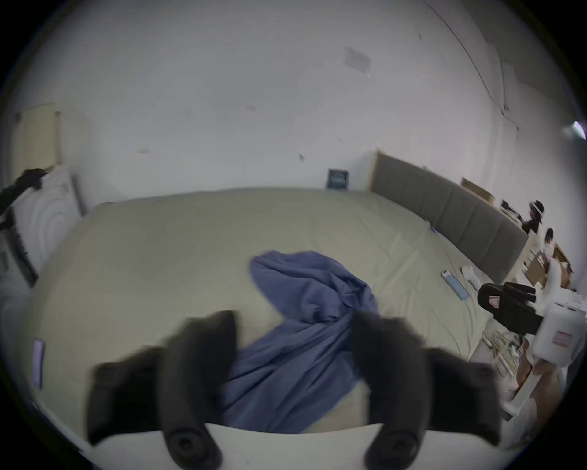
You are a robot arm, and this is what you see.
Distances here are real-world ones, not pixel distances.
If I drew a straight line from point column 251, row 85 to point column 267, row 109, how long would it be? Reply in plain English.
Roughly 182 mm.

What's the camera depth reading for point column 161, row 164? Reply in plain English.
Estimated at 809 mm.

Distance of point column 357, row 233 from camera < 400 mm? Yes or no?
No.

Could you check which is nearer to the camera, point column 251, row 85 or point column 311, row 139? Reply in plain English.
The nearer one is point column 251, row 85.

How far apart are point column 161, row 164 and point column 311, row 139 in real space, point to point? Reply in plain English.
My estimate is 955 mm.

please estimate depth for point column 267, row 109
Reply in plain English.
838 mm or so.

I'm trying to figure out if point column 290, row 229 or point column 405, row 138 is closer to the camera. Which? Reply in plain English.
Point column 290, row 229 is the nearer one.

